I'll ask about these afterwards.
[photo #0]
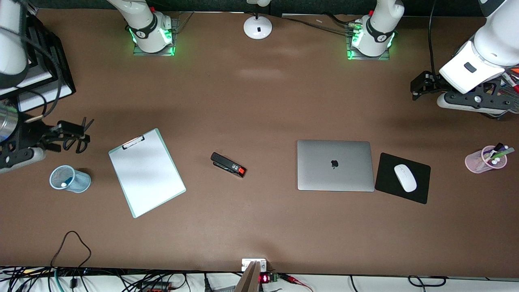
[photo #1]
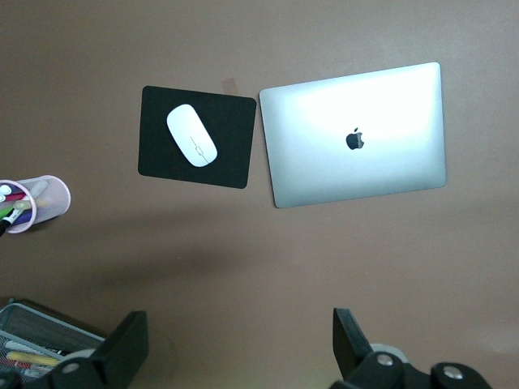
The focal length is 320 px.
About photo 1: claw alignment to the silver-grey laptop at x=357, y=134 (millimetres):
right 174, then up 137
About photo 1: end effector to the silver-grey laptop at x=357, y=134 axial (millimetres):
391
